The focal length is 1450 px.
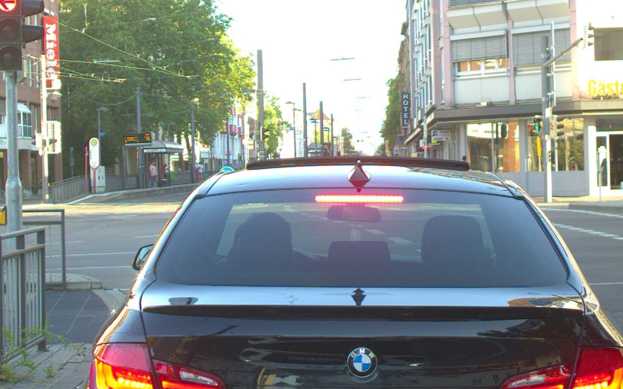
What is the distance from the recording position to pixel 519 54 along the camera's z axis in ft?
194

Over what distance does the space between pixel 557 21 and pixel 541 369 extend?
5527cm

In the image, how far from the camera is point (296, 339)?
13.0 ft

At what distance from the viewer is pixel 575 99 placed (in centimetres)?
5709

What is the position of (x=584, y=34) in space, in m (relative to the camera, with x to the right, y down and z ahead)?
(10.63, -6.17, 56.67)

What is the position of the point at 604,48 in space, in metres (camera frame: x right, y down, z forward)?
(11.49, -5.70, 57.14)

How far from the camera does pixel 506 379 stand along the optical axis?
159 inches

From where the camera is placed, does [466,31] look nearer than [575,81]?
No

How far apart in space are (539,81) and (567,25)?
4937mm

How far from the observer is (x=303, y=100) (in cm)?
7692

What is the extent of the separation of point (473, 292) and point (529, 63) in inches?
2182

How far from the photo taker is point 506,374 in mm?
4019

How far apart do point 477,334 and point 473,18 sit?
57.8m

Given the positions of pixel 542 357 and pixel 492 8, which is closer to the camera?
pixel 542 357

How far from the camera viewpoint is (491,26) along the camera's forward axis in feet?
199

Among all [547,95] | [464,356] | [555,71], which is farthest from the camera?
[547,95]

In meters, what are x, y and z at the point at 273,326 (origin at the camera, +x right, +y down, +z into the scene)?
(-0.10, 0.36, 4.00)

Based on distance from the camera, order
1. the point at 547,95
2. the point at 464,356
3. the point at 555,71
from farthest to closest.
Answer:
1. the point at 547,95
2. the point at 555,71
3. the point at 464,356

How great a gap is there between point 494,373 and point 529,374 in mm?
157

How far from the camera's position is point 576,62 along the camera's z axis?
57.5 meters

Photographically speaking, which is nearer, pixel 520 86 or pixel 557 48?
pixel 557 48

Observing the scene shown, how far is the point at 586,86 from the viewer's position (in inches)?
2236

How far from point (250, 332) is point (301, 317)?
6.2 inches
